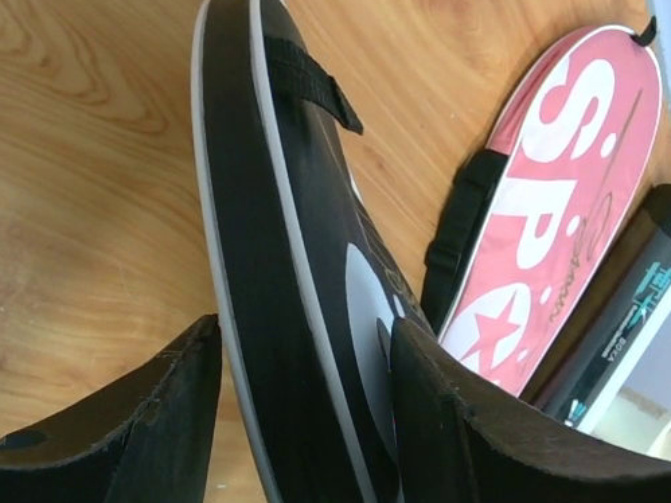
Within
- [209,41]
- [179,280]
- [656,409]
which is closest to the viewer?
[209,41]

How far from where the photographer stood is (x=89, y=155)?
0.238 meters

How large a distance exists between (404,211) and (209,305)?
15.0 centimetres

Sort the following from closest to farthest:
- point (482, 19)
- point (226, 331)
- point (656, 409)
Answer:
point (226, 331)
point (482, 19)
point (656, 409)

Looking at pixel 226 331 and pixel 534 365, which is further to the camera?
pixel 534 365

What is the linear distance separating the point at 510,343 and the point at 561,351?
157 mm

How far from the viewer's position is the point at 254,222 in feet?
0.378

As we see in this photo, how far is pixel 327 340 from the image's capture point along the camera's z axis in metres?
0.114

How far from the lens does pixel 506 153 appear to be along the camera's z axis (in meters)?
0.406

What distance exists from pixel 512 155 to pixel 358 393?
0.324m

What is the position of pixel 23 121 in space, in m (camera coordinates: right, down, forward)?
(-0.119, -0.049, 0.216)

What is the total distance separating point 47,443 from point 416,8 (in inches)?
12.31

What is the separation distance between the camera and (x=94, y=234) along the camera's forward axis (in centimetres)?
25.3

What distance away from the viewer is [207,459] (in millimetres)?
129

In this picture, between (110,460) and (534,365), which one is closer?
(110,460)

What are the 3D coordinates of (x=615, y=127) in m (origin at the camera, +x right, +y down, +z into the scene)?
(0.225, -0.100, 0.477)

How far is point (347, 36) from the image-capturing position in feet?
0.991

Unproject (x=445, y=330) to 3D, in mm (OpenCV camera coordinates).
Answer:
(84, 60, 448)

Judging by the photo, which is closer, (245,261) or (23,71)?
(245,261)

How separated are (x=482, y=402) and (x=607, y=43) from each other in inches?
16.29

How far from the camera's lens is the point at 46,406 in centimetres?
27.0

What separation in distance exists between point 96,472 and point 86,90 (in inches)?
7.94

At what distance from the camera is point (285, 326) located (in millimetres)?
112
